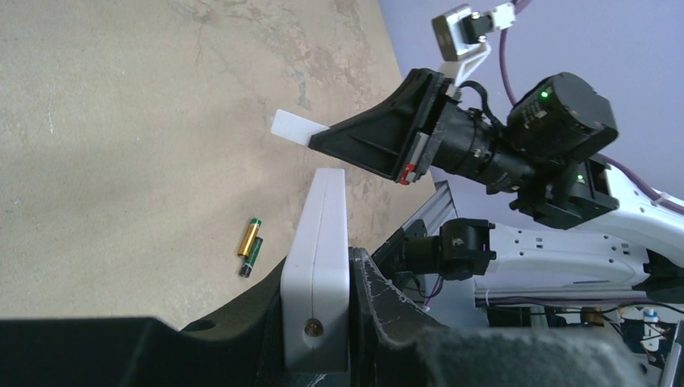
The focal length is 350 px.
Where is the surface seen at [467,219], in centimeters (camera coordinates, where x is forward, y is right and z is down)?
(52.3, 18.1, 3.5)

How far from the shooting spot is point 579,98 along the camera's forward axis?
26.8 centimetres

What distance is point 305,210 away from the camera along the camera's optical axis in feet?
0.477

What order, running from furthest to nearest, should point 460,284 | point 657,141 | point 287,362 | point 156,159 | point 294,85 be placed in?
point 460,284 > point 657,141 > point 294,85 > point 156,159 > point 287,362

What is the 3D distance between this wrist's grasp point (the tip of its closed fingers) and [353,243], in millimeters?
364

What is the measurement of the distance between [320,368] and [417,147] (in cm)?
23.1

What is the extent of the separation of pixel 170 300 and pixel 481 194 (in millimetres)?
699

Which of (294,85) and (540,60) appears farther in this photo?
(540,60)

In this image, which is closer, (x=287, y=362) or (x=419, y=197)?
(x=287, y=362)

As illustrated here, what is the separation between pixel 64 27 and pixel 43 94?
0.195 feet

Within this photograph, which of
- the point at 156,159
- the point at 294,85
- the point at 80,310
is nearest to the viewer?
the point at 80,310

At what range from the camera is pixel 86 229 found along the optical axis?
25.1cm

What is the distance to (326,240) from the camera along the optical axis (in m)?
0.117

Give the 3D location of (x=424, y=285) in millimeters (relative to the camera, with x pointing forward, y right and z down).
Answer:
(626, 140, 160)

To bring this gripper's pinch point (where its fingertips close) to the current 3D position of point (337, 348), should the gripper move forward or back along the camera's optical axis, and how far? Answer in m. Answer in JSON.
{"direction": "back", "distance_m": 0.050}

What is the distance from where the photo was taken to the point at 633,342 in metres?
0.713

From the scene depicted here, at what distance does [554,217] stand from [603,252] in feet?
0.667

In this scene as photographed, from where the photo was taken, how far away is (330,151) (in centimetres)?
31.7

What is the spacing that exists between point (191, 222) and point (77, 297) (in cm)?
10.1

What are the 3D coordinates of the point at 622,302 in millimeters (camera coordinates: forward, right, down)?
(663, 533, 206)

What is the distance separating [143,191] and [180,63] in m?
0.134

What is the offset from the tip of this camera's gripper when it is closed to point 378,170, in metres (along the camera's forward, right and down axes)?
(0.169, 0.036, -0.048)

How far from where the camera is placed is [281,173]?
41.8 centimetres

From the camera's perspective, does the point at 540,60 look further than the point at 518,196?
Yes

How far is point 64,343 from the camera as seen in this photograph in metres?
0.032

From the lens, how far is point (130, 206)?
0.278 metres

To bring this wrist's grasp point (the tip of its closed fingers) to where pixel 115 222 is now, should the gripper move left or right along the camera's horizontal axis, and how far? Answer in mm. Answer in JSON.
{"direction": "left", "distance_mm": 172}
